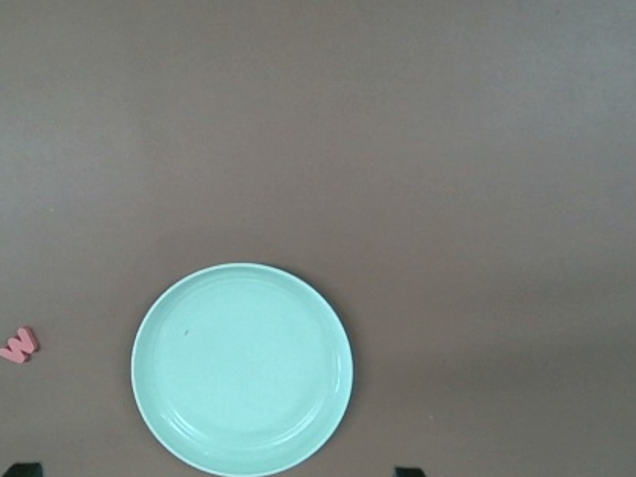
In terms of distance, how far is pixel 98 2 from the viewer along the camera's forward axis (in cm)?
51.2

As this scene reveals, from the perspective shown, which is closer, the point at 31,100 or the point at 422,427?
the point at 31,100

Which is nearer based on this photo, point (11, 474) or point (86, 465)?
point (11, 474)

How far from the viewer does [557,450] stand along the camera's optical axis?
22.27 inches

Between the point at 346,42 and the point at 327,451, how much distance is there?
37.4 centimetres

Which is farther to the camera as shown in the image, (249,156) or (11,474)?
(249,156)

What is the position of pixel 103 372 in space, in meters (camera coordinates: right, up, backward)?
(-0.203, -0.126, -0.537)

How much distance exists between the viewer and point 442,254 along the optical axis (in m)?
0.546

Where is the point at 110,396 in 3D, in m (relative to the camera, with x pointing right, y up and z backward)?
(-0.197, -0.150, -0.540)

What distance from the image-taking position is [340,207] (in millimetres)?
538

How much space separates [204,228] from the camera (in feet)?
1.747

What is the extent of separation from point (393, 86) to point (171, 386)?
0.337 m

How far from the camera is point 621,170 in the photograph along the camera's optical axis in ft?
1.802

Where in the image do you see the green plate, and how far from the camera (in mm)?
[242,370], 540 mm

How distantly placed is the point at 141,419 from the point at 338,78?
363mm

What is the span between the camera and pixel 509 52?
536 millimetres

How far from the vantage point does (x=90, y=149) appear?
20.52 inches

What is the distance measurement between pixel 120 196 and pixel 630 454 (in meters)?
0.531
